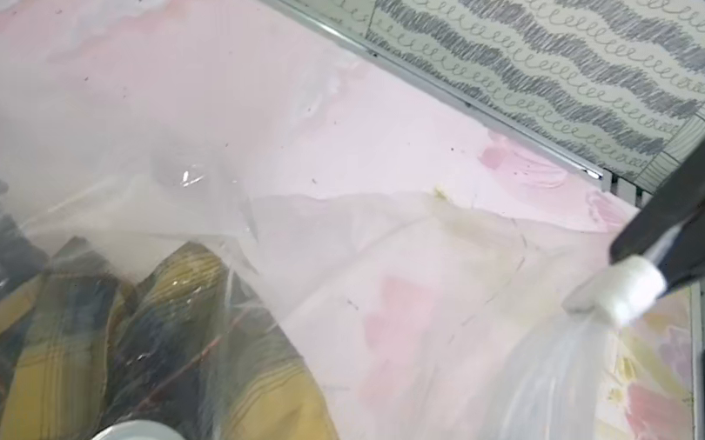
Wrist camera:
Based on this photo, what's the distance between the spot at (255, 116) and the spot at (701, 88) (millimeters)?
433 mm
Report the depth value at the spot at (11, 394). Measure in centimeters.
28.6 cm
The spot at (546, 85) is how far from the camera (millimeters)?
614 mm
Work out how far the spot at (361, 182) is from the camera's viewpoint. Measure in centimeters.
48.7 cm
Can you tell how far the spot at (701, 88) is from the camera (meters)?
0.544 m
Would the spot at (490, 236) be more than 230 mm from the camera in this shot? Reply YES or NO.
YES
